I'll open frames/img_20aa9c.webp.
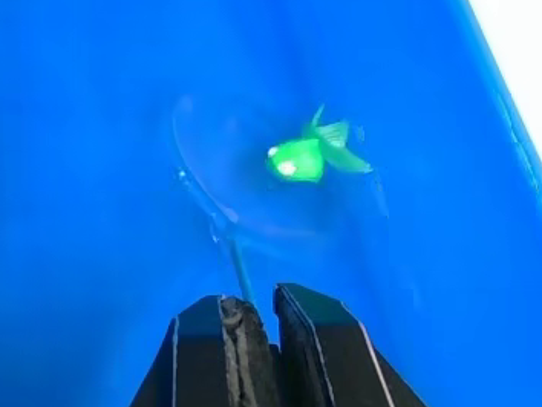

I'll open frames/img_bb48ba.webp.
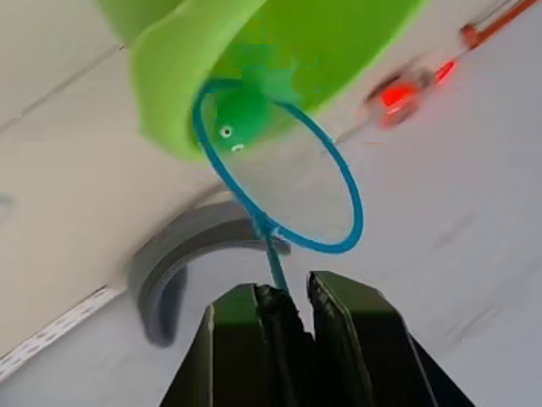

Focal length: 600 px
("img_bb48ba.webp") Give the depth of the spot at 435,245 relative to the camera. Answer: Estimated at 22.3 inches.
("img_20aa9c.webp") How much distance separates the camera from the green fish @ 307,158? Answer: The depth is 7.7 inches.
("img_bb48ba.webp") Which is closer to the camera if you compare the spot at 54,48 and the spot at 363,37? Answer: The closer one is the spot at 363,37.
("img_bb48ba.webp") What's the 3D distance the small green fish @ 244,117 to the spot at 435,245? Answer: Straight line: 16.6 inches.
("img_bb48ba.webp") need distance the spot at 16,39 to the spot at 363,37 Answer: The distance is about 4.7 inches.
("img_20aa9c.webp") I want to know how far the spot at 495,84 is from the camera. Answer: That's 6.8 inches.
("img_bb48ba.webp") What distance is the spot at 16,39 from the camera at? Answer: About 8.3 inches.
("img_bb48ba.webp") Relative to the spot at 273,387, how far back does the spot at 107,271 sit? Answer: By about 16.9 inches.
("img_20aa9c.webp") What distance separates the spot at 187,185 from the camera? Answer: It's 7.0 inches away.
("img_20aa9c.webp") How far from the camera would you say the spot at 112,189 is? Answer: It's 6.5 inches away.
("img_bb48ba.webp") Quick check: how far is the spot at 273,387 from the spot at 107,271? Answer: Straight line: 17.8 inches.
